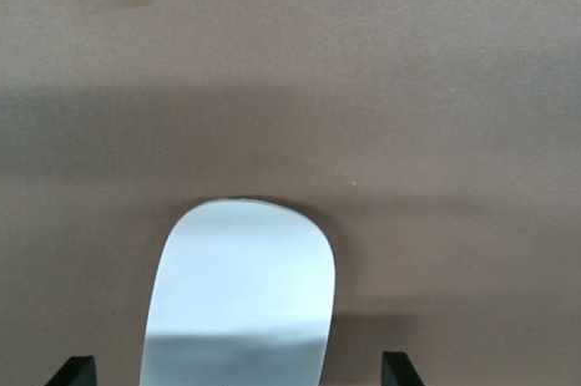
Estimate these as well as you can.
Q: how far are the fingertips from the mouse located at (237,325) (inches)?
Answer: 0.7 in from the fingertips.
